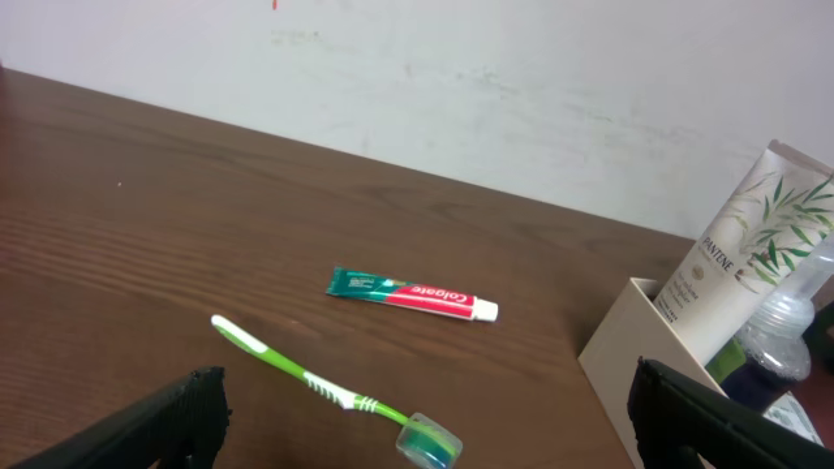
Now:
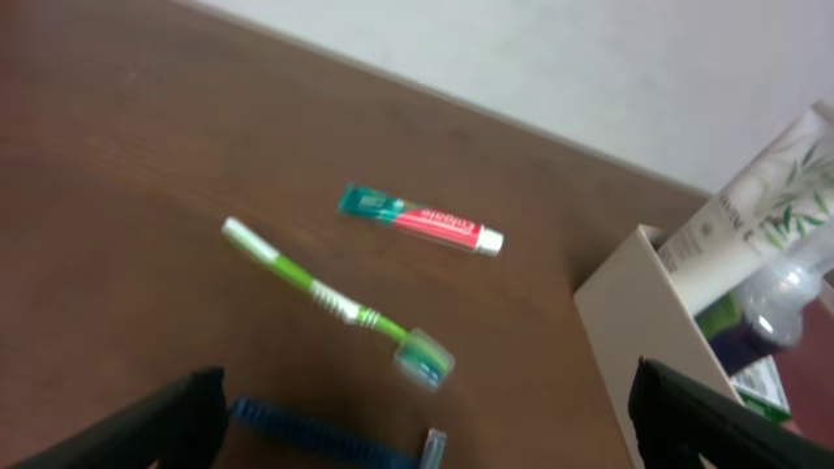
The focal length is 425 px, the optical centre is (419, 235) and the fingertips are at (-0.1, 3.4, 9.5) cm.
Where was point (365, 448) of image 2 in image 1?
out of view
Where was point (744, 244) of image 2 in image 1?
[737, 283]
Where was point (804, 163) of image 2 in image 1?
[775, 199]
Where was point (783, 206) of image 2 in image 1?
[766, 242]
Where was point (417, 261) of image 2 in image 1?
[412, 339]
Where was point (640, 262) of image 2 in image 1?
[639, 315]
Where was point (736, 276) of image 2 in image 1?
[737, 317]
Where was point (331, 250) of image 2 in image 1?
[323, 337]
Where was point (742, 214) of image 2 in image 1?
[728, 254]
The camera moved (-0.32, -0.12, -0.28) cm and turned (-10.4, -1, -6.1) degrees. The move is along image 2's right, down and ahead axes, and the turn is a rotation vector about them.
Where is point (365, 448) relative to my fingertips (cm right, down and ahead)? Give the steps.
In image 1: out of view, so can't triangulate
Estimated depth: about 23.2 cm
Right of the camera: about -3.0 cm
Down from the camera: about 11.8 cm
From the fingertips = (right, down, depth) - fingertips = (-3.0, 11.8, 23.2) - (-0.1, 3.4, 9.5) = (-2.9, 8.4, 13.7) cm
Between the fingers? no
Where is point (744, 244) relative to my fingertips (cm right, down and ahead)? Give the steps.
In image 1: (737, 283)
Lens distortion: small
With the camera's turn undone = (737, 283) rotated by (10.4, 1, 6.1) degrees = (742, 240)
Shift in y = 240 - 244 = -4 px, too small to triangulate
Estimated depth: about 24.7 cm
Right of the camera: about 19.2 cm
Down from the camera: about 0.5 cm
From the fingertips = (right, down, depth) - fingertips = (19.2, 0.5, 24.7) - (-0.1, 3.4, 9.5) = (19.3, -2.9, 15.2) cm
Between the fingers? no
